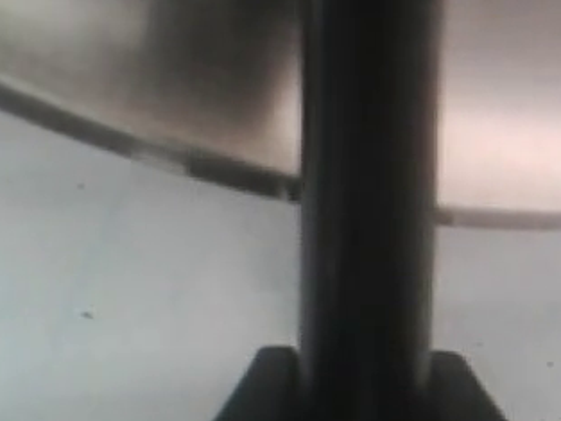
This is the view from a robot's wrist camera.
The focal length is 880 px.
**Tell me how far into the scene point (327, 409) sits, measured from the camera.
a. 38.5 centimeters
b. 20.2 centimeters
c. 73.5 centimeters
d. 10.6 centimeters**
d.

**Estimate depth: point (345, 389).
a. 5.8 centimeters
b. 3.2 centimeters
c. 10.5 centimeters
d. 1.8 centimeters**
c.

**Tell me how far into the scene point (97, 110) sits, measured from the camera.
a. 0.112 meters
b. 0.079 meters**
a.

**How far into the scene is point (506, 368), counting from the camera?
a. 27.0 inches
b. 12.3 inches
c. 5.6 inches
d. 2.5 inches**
c.

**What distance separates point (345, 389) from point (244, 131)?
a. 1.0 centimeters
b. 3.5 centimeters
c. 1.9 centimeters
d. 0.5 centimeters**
b.

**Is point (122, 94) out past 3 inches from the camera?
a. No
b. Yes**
b.

